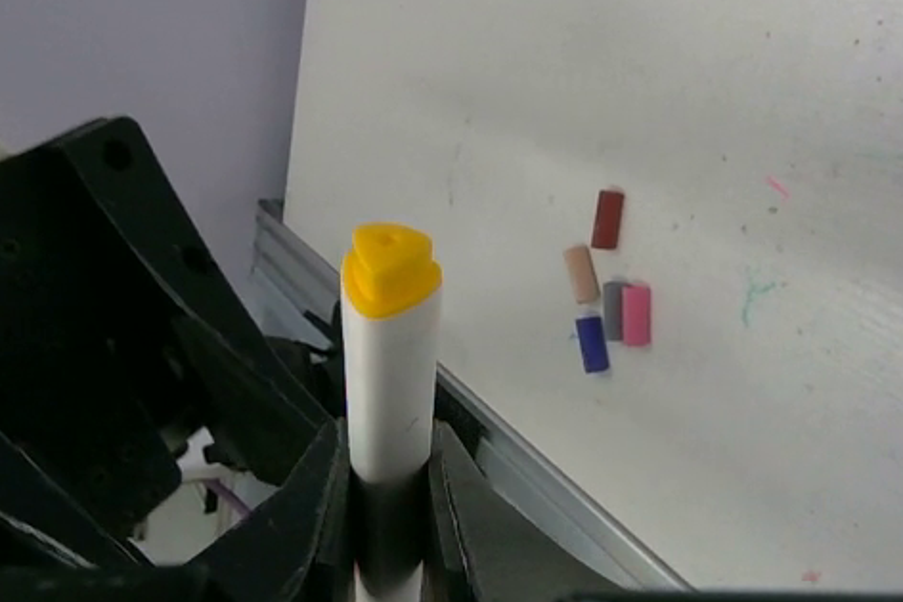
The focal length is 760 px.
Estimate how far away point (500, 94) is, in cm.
46.7
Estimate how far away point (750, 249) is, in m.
0.332
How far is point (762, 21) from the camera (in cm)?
31.9
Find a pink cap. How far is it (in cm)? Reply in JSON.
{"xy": [636, 299], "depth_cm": 38.2}
